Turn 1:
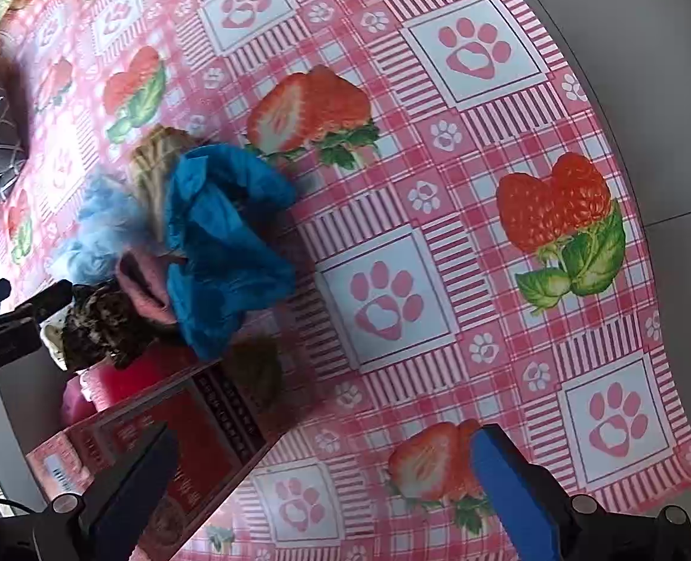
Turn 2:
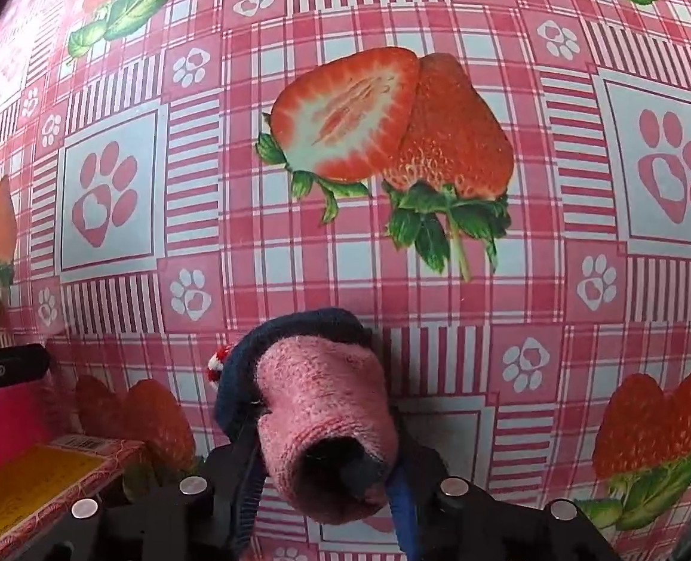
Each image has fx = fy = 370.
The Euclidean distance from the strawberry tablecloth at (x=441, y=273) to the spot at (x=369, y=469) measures 7.5 centimetres.
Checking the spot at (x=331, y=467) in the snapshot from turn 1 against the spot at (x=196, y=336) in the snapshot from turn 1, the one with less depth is the spot at (x=196, y=336) in the snapshot from turn 1.
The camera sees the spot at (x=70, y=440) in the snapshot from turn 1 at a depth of 11.2 centimetres.
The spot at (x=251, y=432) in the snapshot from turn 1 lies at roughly 22.0 centimetres from the camera.
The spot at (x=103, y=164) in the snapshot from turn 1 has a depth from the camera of 27.1 centimetres.
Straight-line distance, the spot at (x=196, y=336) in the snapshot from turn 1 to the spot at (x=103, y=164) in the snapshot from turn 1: 21.5 centimetres.
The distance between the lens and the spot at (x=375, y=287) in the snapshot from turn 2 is 13.7 centimetres.
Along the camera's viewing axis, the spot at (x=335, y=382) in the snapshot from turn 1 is 23.7 centimetres out.
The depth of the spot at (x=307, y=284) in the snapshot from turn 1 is 23.5 centimetres.
